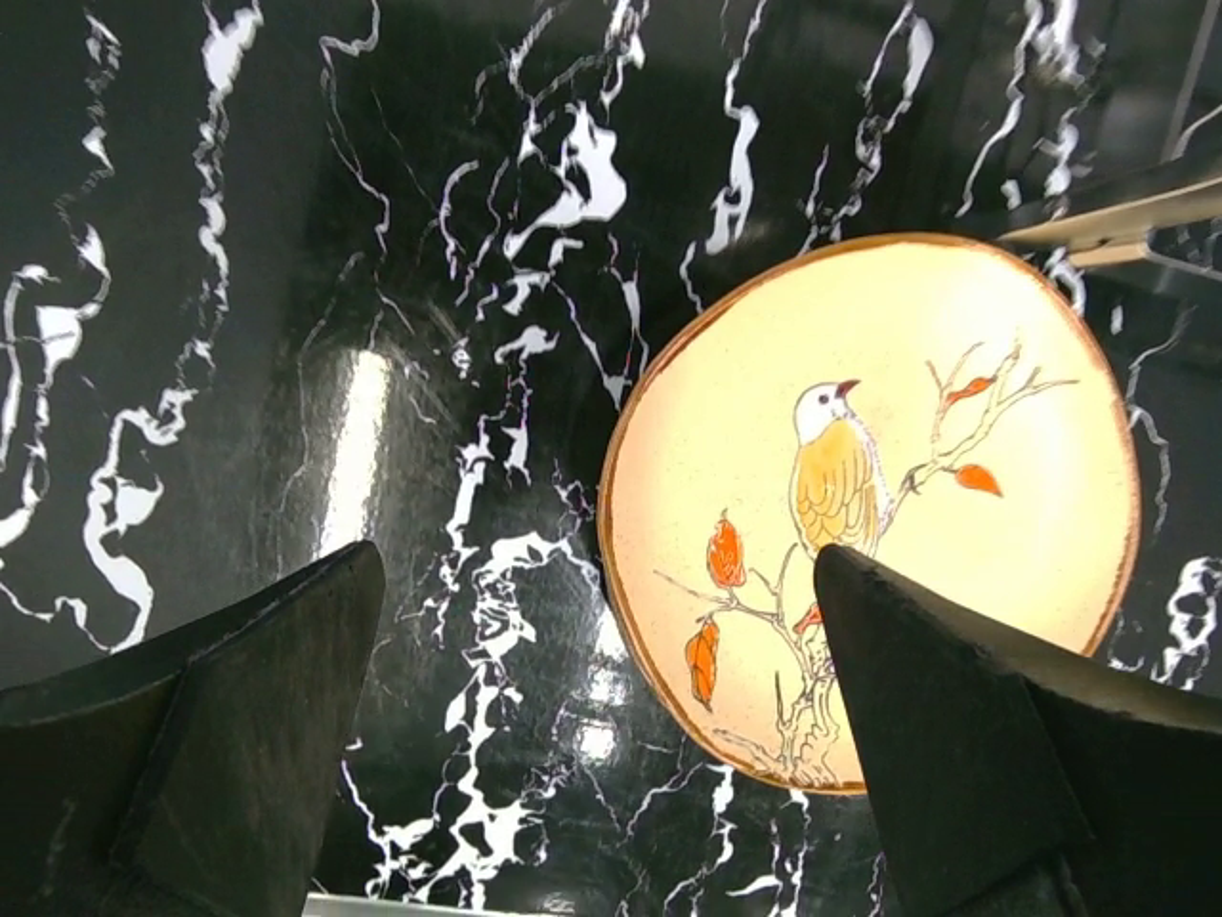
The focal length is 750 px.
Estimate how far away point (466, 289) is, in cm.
26.4
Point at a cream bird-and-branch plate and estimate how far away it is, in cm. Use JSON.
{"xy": [902, 400], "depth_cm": 27.0}
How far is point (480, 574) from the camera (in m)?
0.280
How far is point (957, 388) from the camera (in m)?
0.272
